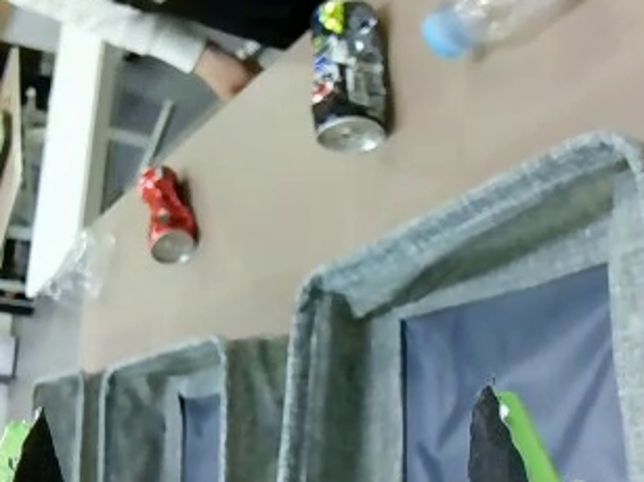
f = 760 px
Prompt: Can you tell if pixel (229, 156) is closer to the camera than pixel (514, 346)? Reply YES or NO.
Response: NO

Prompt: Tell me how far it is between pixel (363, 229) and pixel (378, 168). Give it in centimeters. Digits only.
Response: 4.7

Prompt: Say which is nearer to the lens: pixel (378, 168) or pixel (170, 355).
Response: pixel (378, 168)

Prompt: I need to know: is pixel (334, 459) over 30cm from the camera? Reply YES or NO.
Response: YES

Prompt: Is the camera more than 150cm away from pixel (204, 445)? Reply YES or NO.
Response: NO

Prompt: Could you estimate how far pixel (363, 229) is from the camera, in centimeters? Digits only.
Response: 57.9

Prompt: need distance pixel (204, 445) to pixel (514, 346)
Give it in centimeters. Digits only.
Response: 41.0

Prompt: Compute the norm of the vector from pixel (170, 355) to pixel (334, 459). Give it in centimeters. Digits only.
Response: 24.4

